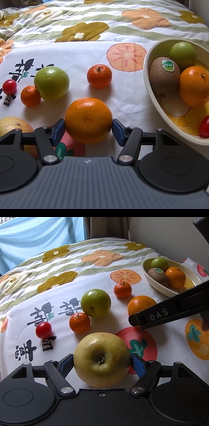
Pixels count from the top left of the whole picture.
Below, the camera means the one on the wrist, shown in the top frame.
Is the large orange at (88, 120) nearer to the camera than the white printed cloth at (79, 57), or the other way round?
=> That would be the large orange.
check: width of the large orange at (88, 120) < 6.7cm? Write 1 for yes and 0 for no.
=> 1
Tell which is farther away: the green apple at (51, 83) or the kiwi at (164, 76).
=> The green apple, it's more distant.
How far does the flowered quilt at (86, 19) lie from the point of view of this shot? Use cm.
=> About 67.2cm.
